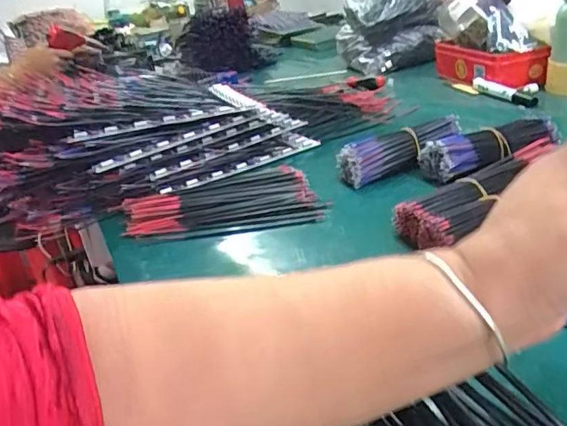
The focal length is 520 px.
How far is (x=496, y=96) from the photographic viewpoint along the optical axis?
803 mm

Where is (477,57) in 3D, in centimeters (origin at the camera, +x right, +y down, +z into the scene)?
(32.3, -26.0, 87.1)

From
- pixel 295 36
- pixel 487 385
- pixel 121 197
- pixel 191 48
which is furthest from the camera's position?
pixel 295 36

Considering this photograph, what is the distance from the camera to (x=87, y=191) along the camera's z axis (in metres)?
0.62

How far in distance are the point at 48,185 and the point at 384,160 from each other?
1.284ft

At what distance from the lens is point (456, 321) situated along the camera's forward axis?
239 millimetres

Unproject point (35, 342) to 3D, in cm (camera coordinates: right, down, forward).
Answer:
(-11.0, 5.8, 23.1)

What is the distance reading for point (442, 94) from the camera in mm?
881

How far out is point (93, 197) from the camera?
0.62 metres

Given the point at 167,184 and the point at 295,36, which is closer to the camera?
the point at 167,184

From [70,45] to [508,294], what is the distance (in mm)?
1503

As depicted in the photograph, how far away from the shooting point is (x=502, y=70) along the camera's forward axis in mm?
837

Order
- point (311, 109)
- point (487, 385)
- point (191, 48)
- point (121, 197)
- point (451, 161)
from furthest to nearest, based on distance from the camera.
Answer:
point (191, 48) > point (311, 109) > point (121, 197) > point (451, 161) > point (487, 385)

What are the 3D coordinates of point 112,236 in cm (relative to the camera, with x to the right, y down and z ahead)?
(-19.3, 2.6, 58.9)

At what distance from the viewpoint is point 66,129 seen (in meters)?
0.63

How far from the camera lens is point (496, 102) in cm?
79.8

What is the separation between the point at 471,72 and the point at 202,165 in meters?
0.51

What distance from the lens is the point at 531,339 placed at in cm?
25.7

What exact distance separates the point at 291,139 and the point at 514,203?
52.9cm

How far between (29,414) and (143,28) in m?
2.69

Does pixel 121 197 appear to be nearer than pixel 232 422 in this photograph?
No

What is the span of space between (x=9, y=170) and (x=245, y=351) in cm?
48.9

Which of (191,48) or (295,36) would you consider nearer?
(191,48)
